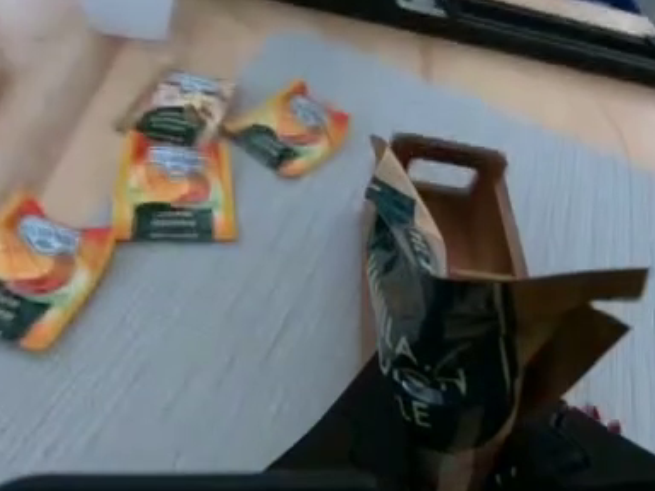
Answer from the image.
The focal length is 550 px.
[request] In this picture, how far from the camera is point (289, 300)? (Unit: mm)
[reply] 299
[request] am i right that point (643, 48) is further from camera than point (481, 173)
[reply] yes
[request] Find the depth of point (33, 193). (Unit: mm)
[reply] 320
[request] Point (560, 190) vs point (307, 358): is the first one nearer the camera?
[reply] no
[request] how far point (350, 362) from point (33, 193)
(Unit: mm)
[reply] 198
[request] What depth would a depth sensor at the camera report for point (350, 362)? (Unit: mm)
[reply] 280
